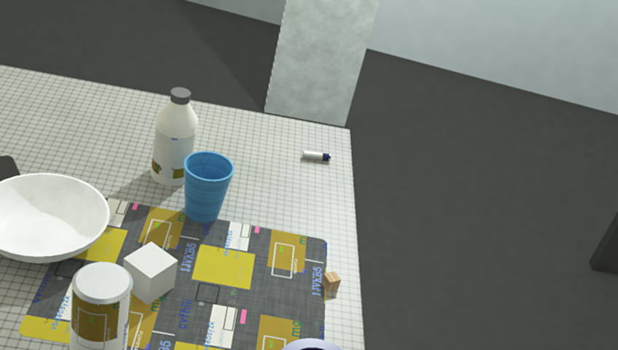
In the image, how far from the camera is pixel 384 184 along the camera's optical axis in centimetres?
279.6

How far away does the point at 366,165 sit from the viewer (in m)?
2.87

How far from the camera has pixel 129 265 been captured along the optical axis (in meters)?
0.96

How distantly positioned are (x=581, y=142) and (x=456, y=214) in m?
1.02

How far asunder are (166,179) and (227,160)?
0.12m

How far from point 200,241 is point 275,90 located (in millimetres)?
1927

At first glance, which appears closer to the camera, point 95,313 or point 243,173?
point 95,313

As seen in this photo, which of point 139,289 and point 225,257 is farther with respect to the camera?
point 225,257

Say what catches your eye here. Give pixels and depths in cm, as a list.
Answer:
- battery (316, 156): 132.2 cm
- cube (331, 281): 105.6 cm

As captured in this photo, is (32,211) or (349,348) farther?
(32,211)

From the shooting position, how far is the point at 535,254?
263.5 centimetres

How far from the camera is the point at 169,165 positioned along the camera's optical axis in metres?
1.16

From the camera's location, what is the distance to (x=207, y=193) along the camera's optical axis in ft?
3.56

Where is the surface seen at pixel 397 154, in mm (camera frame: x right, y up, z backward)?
(357, 81, -2984)

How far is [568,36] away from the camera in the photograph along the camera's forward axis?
355.3 cm

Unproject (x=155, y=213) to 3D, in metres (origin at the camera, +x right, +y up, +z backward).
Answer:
(-0.233, -0.058, -1.123)

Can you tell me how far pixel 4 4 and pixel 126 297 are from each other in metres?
2.90

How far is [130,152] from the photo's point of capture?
123.4cm
